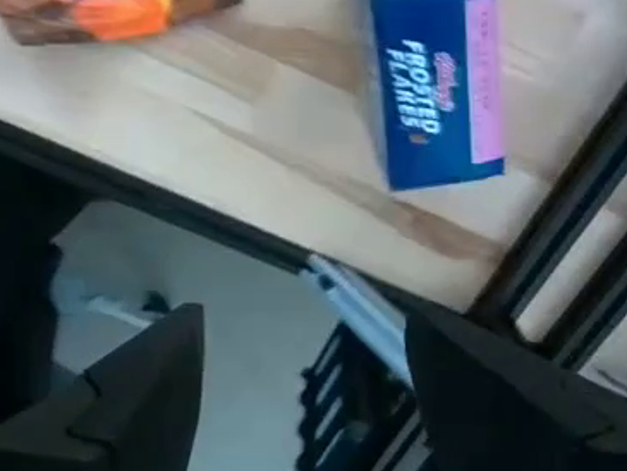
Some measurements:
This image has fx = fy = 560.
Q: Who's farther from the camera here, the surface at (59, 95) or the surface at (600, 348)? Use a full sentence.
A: Of the surface at (59, 95) and the surface at (600, 348), the more distant from the viewpoint is the surface at (600, 348).
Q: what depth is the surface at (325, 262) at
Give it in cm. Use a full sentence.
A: In this image, the depth of the surface at (325, 262) is roughly 35.2cm.
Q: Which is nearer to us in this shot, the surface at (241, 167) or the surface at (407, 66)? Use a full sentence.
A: Comparing the surface at (241, 167) with the surface at (407, 66), the nearer to the camera is the surface at (407, 66).
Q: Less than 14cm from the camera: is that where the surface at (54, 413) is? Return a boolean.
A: true
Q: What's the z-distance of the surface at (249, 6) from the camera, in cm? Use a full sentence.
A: The picture puts the surface at (249, 6) at a depth of 29.1cm.
